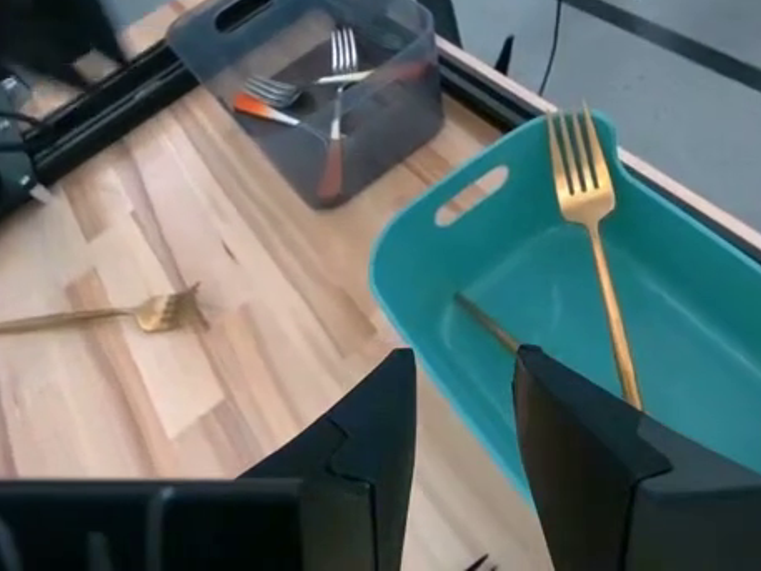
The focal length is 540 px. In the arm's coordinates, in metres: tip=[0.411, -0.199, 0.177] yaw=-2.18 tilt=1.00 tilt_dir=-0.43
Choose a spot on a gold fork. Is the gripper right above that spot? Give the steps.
Gold fork: pixel (598, 247)
Spot straight below the gripper: (541, 526)
Offset right in the picture: about 0.045 m
Offset up in the picture: about 0.110 m
Picture right, in the arm's axes = (cos(yaw), sin(yaw)) = (cos(-2.18), sin(-2.18)) = (-0.572, -0.820)
Picture up, in the arm's axes = (-sin(yaw), cos(yaw)) = (0.820, -0.572)
Move = offset right * picture right + offset up * picture up = 0.045 * (-0.572, -0.820) + 0.110 * (0.820, -0.572) = (0.064, -0.100) m
Target = tip + move = (0.411, -0.199) + (0.064, -0.100) = (0.475, -0.299) m
Length of the move = sqrt(0.064^2 + (-0.100)^2) = 0.119 m
Lined up (within 0.02 m)? 0.119 >= 0.02, so no
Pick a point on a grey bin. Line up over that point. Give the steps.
Grey bin: pixel (315, 75)
Spot straight below the gripper: (541, 526)
Offset right in the picture: about -0.142 m
Offset up in the picture: about 0.353 m
Picture right, in the arm's axes = (cos(yaw), sin(yaw)) = (cos(-2.18), sin(-2.18)) = (-0.572, -0.820)
Picture up, in the arm's axes = (-sin(yaw), cos(yaw)) = (0.820, -0.572)
Move = offset right * picture right + offset up * picture up = -0.142 * (-0.572, -0.820) + 0.353 * (0.820, -0.572) = (0.371, -0.085) m
Target = tip + move = (0.411, -0.199) + (0.371, -0.085) = (0.782, -0.284) m
Length of the move = sqrt(0.371^2 + (-0.085)^2) = 0.381 m
Lined up to begin with (within 0.02 m)? 0.381 >= 0.02, so no
